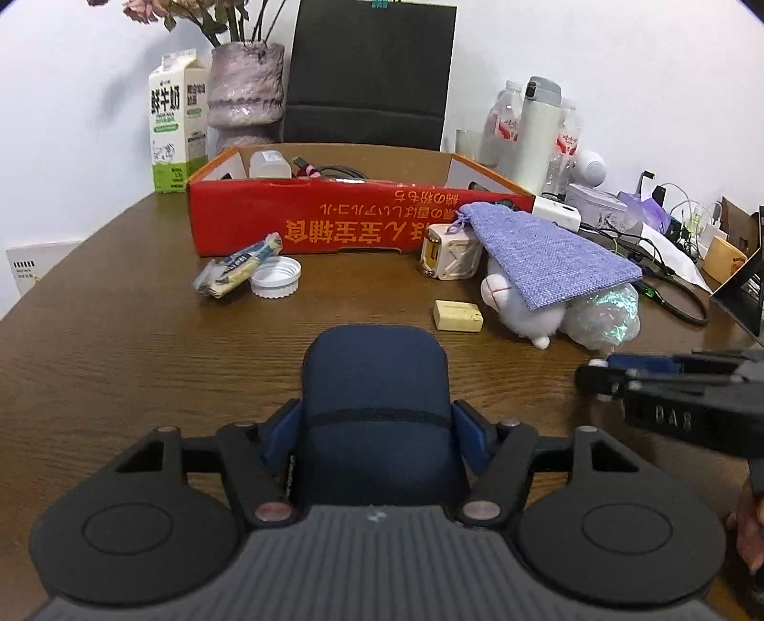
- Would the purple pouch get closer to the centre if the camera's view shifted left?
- no
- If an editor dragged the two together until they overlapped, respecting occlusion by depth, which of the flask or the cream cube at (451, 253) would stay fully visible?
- the cream cube
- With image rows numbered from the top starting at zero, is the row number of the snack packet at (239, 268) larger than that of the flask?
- yes
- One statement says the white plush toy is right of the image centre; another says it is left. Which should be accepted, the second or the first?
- the first
